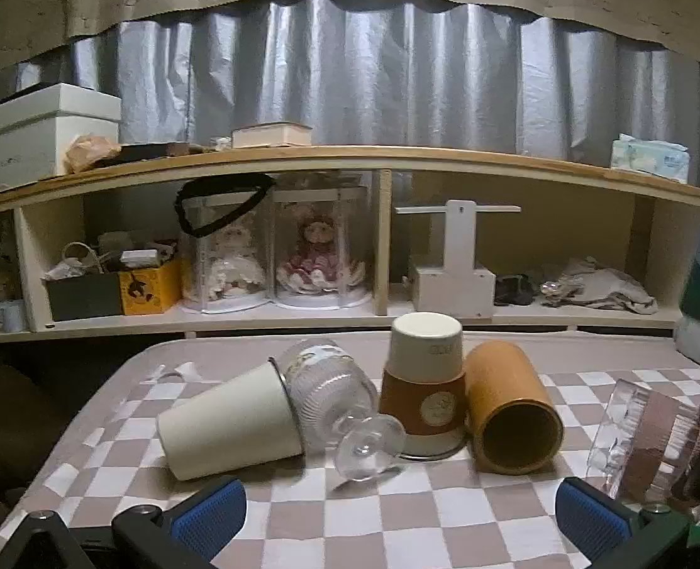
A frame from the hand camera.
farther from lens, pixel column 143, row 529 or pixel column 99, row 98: pixel column 99, row 98
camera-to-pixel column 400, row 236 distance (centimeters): 91.5
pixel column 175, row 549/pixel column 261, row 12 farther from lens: pixel column 261, row 12
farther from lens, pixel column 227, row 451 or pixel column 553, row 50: pixel column 553, row 50
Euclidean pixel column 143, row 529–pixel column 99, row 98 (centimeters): 99.4
